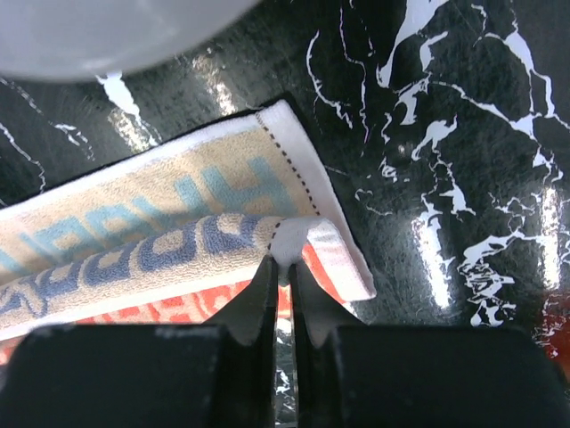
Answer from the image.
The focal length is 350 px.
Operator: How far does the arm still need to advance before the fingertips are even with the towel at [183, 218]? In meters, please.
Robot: 0.039 meters
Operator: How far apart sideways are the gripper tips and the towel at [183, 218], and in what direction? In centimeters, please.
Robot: 5.5 centimeters to the left
